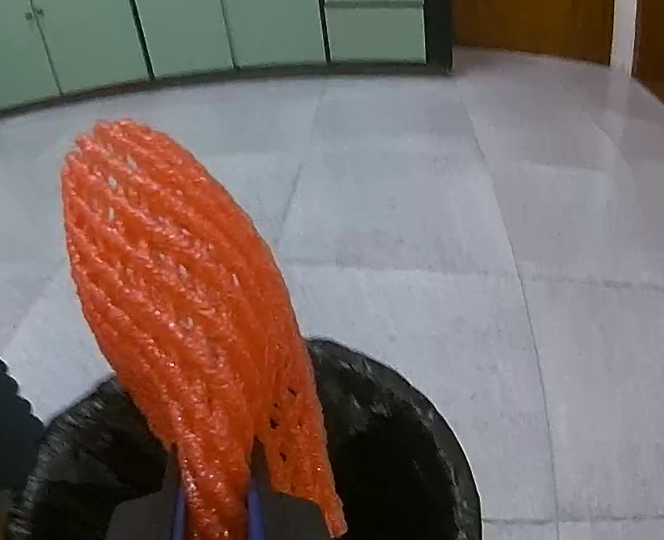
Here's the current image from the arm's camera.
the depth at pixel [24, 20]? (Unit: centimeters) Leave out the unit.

178.0

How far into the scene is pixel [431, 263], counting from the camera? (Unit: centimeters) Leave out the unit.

100.9

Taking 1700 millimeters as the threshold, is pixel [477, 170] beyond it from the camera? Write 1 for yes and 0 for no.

0

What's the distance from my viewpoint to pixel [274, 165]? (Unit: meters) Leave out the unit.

1.362

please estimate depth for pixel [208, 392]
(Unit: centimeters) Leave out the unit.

9.9

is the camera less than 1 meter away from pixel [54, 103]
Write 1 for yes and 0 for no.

0

